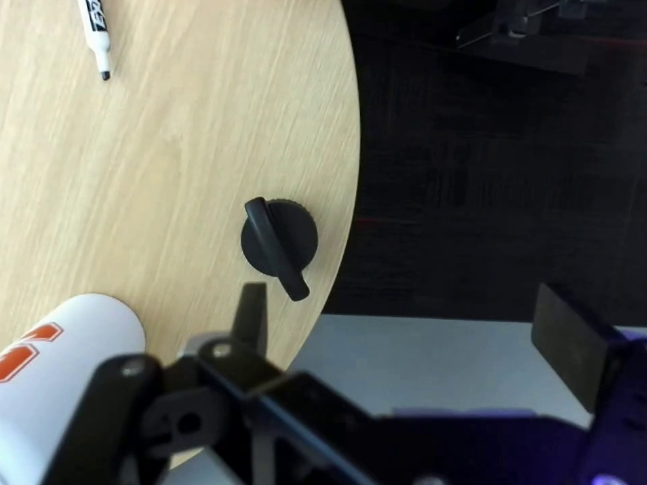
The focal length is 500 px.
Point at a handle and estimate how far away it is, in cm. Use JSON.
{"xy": [270, 233], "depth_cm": 39.1}
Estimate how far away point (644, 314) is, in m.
1.308
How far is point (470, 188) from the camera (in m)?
1.220
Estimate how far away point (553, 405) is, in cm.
86.2
